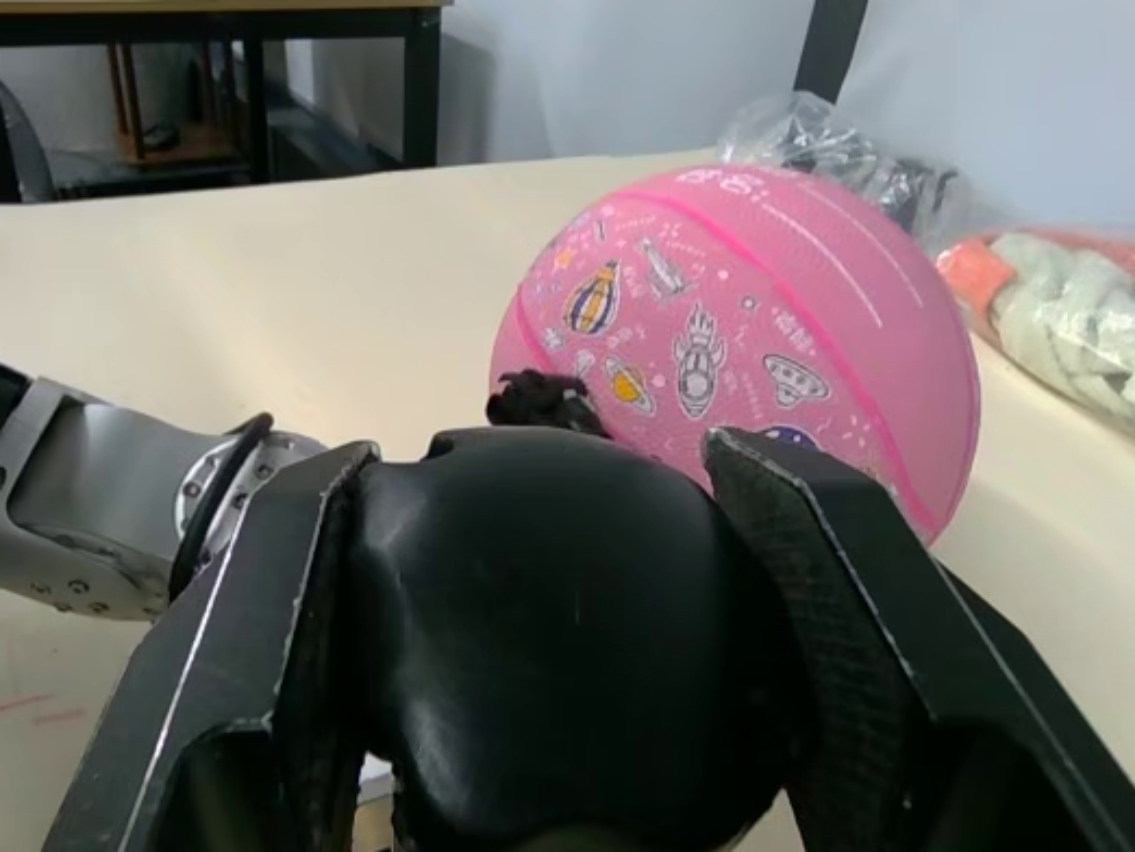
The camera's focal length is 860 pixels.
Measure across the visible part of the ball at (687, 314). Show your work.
Physical span ≈ 15.1 cm
Endpoints: (527, 276), (978, 384)
Span in pixels = sqrt((978 - 527)^2 + (384 - 276)^2) = 464 px
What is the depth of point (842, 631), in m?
0.066
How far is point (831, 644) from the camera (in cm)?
6.8
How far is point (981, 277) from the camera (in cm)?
55.3
